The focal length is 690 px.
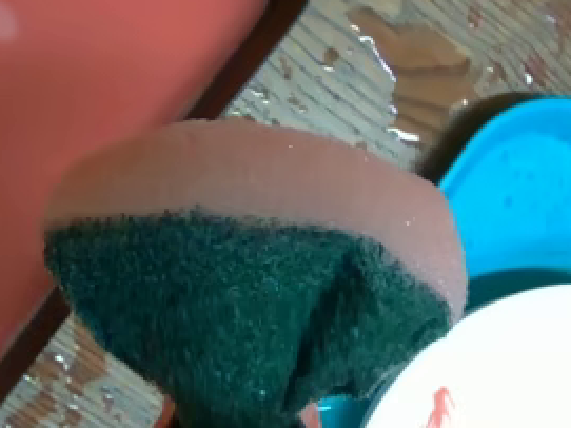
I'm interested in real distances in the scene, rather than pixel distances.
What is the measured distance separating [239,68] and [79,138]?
0.211 ft

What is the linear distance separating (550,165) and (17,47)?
0.726 ft

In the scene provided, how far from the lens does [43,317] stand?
0.823 feet

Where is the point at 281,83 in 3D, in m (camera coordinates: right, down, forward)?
(-0.002, -0.052, 0.271)

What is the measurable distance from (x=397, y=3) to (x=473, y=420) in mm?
179

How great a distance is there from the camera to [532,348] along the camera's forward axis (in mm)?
304

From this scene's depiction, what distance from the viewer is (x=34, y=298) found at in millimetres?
251

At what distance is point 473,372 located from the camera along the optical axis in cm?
29.9

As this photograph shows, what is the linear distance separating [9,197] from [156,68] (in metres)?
0.07

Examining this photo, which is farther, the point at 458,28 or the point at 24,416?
the point at 458,28

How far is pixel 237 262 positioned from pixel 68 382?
0.708 ft

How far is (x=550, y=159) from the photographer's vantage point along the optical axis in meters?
0.30

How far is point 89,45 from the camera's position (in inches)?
9.57

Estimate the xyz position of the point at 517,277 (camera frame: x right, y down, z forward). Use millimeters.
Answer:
(99, 27, 304)

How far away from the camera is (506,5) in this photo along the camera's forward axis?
0.952 feet

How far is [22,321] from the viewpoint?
0.25m

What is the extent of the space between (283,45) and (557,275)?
0.512 feet

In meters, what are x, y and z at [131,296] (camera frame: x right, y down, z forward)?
(-0.018, 0.009, 0.077)

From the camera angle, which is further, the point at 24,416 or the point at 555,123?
the point at 555,123

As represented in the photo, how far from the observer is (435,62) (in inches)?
11.25
